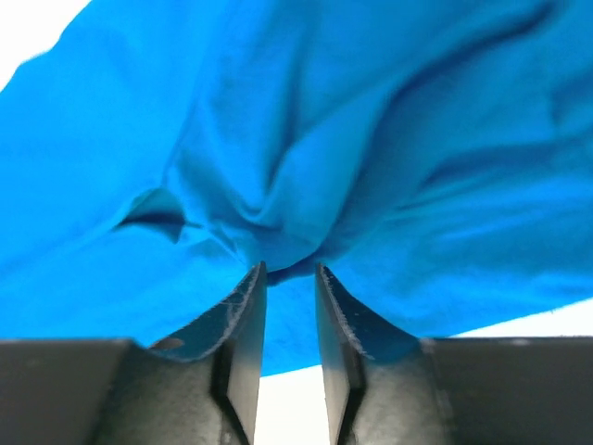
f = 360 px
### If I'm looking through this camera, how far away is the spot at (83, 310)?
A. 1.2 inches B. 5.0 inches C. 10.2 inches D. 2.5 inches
C

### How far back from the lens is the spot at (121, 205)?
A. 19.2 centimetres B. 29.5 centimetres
A

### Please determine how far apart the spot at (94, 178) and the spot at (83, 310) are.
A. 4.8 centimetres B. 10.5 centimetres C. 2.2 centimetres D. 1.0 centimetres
B

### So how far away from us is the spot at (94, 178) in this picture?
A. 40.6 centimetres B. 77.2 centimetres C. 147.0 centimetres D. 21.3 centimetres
D

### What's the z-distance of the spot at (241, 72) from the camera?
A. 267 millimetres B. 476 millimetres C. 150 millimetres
C

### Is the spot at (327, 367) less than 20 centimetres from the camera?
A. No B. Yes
B

